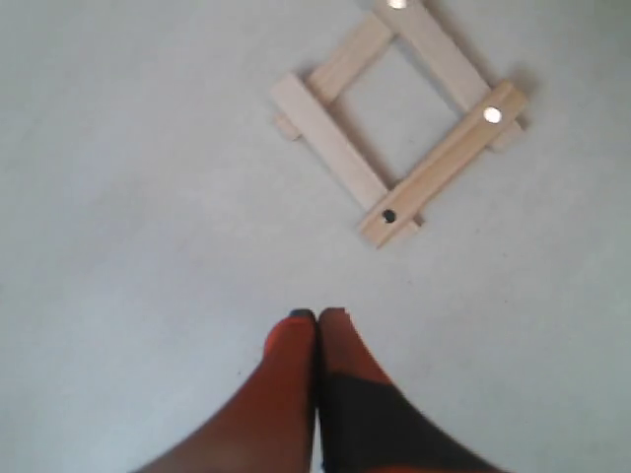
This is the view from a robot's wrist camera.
max dimension of the wooden stick at (467, 140) (centimeters) = 11
depth of the wooden stick at (467, 140) (centimeters) = 25
